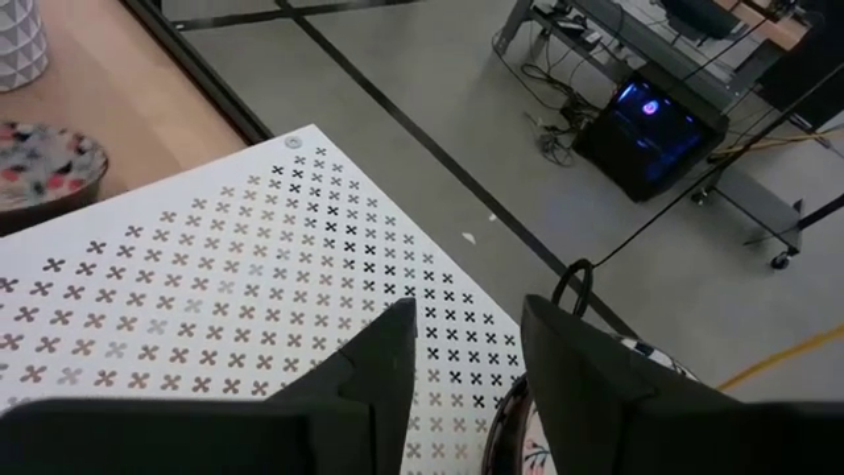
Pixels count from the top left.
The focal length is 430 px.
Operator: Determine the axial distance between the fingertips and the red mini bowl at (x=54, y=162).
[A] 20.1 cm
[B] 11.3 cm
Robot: A
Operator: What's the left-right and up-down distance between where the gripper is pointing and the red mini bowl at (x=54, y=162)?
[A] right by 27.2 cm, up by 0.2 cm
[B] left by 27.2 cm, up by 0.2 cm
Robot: B
